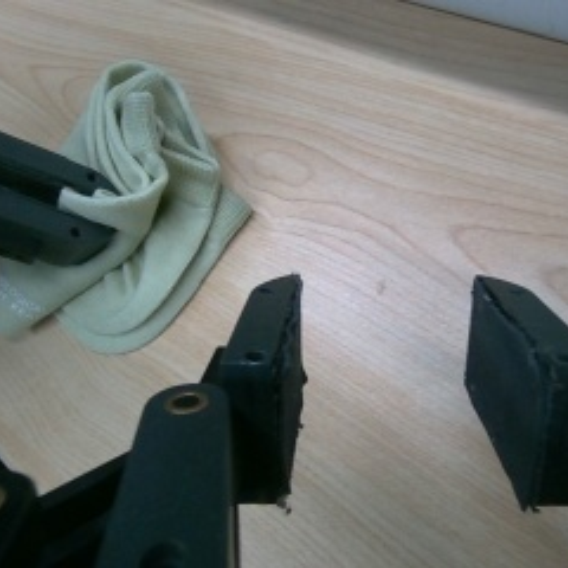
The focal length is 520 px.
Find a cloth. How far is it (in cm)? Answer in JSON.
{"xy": [119, 297], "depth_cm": 17.3}
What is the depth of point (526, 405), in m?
0.076
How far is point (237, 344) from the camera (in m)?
0.075
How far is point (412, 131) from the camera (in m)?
0.169
